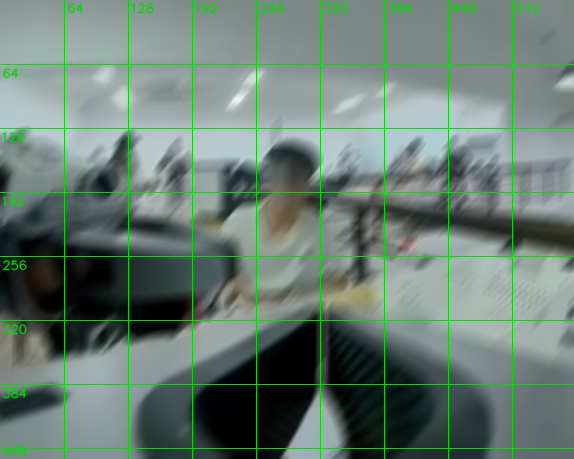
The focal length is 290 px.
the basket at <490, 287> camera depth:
62cm
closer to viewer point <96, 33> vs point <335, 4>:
Point <96, 33>
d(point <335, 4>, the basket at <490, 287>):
323cm
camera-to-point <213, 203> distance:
234cm
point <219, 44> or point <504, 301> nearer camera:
Point <504, 301>
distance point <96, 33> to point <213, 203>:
189cm
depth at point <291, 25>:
248cm
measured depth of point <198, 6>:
218cm
